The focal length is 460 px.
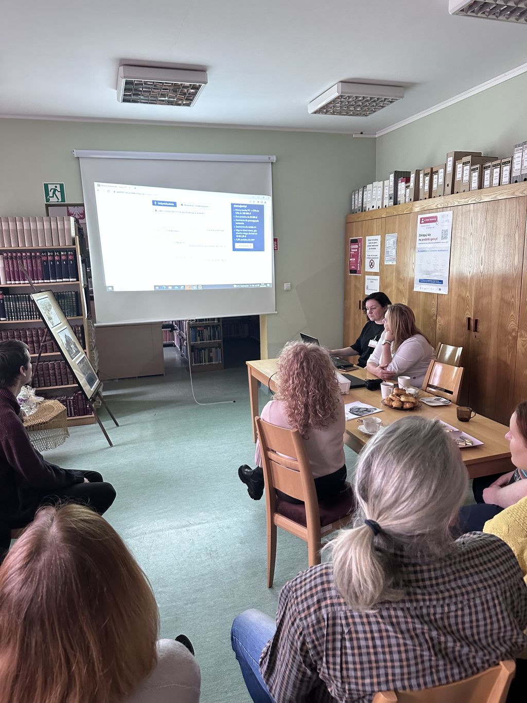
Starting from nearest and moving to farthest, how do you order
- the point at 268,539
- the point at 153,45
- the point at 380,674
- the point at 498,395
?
the point at 380,674 < the point at 268,539 < the point at 153,45 < the point at 498,395

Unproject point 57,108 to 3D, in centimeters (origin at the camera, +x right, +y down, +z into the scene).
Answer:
(-186, -219, 412)

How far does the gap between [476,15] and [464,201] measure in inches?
53.3

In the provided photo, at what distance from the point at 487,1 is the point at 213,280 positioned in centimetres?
338

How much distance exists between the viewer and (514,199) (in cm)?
313

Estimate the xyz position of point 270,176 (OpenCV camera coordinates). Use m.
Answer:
(0.08, -1.95, 5.11)

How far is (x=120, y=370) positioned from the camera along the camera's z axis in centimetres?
601

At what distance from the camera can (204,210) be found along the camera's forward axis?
16.1 ft

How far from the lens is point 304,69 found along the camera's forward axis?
10.9 feet

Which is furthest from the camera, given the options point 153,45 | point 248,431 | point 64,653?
point 248,431

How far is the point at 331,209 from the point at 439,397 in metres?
3.36

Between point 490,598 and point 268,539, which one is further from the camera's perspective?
point 268,539

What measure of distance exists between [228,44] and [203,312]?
2.75 metres

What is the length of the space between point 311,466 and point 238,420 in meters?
2.48

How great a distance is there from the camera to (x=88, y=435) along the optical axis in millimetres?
4238

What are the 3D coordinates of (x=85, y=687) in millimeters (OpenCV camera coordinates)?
(-270, 508, 689)

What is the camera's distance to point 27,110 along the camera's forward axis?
4.14 meters

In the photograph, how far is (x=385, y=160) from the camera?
523 centimetres

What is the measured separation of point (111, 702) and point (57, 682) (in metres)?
0.11

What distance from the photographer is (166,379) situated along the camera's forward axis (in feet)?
19.7

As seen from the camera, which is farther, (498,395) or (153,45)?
(498,395)

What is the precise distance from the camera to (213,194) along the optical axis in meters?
4.93
